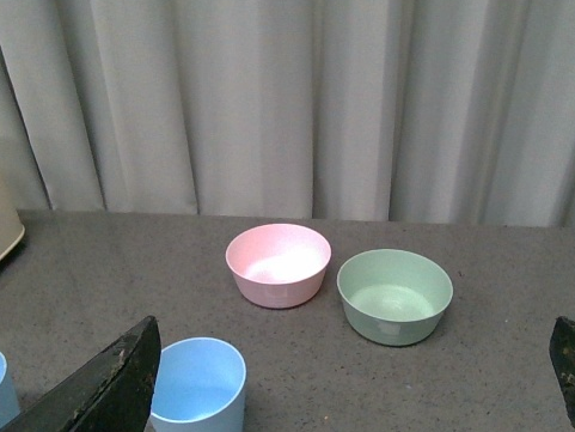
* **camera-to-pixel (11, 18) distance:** 56.6 cm
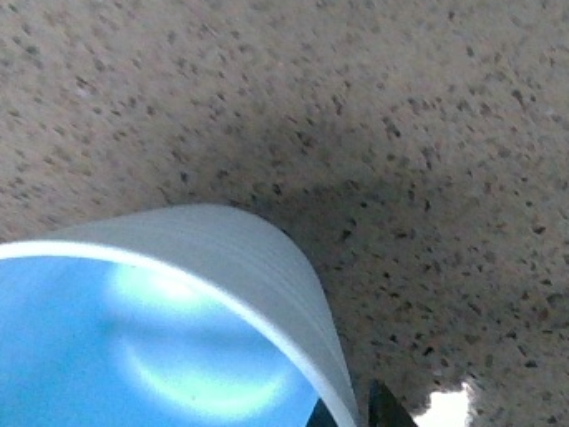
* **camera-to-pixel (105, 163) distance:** 16.9 cm
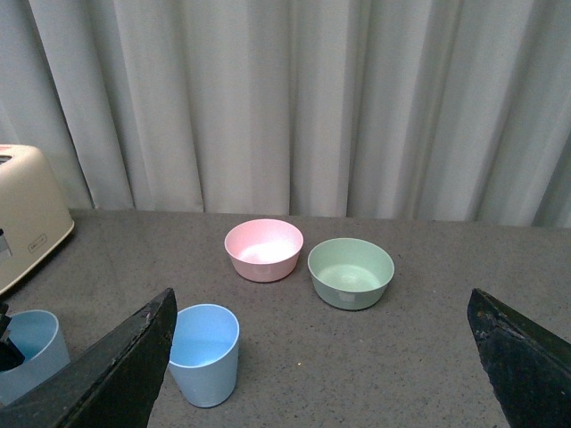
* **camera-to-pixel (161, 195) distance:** 69.8 cm
